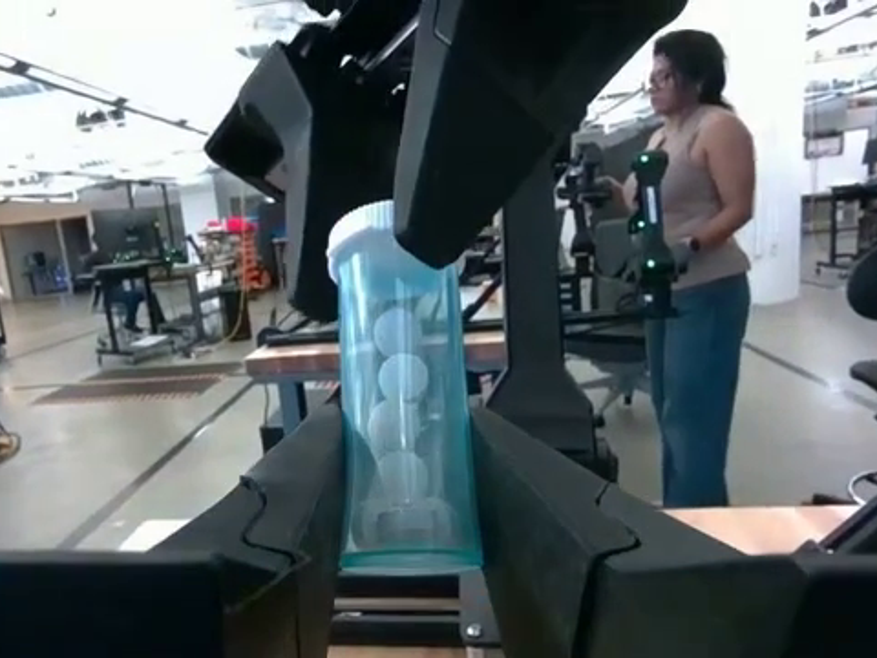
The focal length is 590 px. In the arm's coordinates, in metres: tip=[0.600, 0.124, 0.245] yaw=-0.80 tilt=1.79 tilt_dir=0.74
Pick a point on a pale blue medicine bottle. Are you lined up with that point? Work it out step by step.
Pale blue medicine bottle: at (412, 514)
Where the gripper would land if it went straight down: (414, 436)
Offset right in the picture ~ -0.003 m
Offset up in the picture ~ -0.021 m
Picture right, in the arm's axes = (cos(yaw), sin(yaw)) = (cos(-0.80), sin(-0.80)) = (0.697, -0.717)
Picture up, in the arm's axes = (-sin(yaw), cos(yaw)) = (0.717, 0.697)
Move = offset right * picture right + offset up * picture up = -0.003 * (0.697, -0.717) + (-0.021) * (0.717, 0.697) = (-0.017, -0.012) m
New position = tip + move = (0.600, 0.124) + (-0.017, -0.012) = (0.583, 0.112) m
Length of the move = sqrt((-0.017)**2 + (-0.012)**2) = 0.021 m
Lined up (within 0.02 m)? 0.021 >= 0.02, so no
